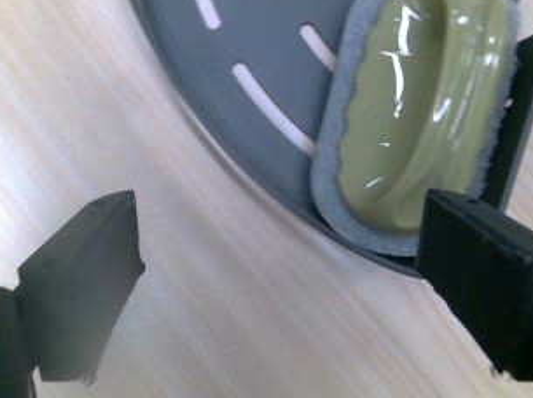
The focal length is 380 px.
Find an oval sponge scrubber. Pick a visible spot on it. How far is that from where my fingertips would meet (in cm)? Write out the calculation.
Where the fingertips would meet: pixel (274, 210), depth ≈ 11.2 cm
Oval sponge scrubber: pixel (420, 88), depth ≈ 16.1 cm
Forward = object depth - fingertip depth = 16.1 - 11.2 = 4.9 cm
Right of the fingertips ≈ 6.6 cm
Down from the fingertips ≈ -4.9 cm
Straight-line distance = sqrt(forward^2 + right^2 + down^2) = sqrt(4.9^2 + 6.6^2 + (-4.9)^2) = 9.6 cm
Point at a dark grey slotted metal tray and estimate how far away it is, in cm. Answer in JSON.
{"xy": [256, 39], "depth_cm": 19.7}
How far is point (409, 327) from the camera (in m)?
0.21
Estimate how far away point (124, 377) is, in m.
0.21
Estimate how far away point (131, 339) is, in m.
0.21
